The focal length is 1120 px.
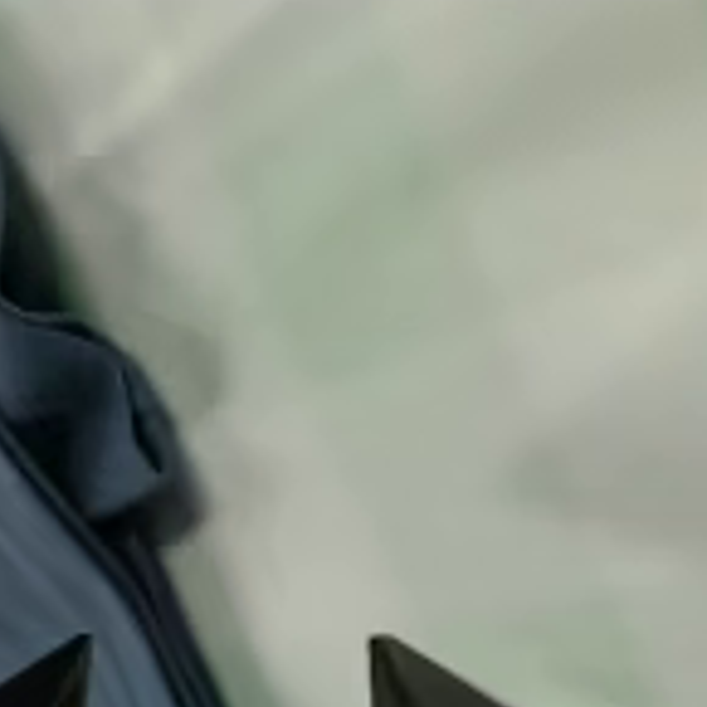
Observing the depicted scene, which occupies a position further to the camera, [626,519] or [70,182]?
[70,182]

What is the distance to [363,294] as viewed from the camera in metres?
0.185

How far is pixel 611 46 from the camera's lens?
14.9cm

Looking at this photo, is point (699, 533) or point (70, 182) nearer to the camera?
point (699, 533)

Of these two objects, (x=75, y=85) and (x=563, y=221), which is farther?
(x=75, y=85)

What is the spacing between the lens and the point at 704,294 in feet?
0.493

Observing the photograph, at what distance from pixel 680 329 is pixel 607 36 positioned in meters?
0.038

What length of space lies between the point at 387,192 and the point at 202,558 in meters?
0.092

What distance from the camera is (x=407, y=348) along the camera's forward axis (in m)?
0.182

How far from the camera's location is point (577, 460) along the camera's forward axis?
168 mm

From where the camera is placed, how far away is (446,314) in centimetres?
17.6

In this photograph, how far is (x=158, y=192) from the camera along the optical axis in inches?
8.14

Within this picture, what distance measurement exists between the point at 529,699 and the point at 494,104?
0.094 m

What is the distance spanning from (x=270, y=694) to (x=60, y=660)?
66 mm

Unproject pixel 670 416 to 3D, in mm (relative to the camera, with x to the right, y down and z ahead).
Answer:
(43, 9, 157)

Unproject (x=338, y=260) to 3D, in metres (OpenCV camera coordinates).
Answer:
(-0.003, -0.015, 0.186)

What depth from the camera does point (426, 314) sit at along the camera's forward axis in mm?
178

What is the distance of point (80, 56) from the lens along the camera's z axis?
209mm

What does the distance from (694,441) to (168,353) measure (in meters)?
0.103

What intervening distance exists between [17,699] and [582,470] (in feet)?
0.292

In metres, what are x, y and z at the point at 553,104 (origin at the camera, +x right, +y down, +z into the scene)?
(0.026, -0.033, 0.156)
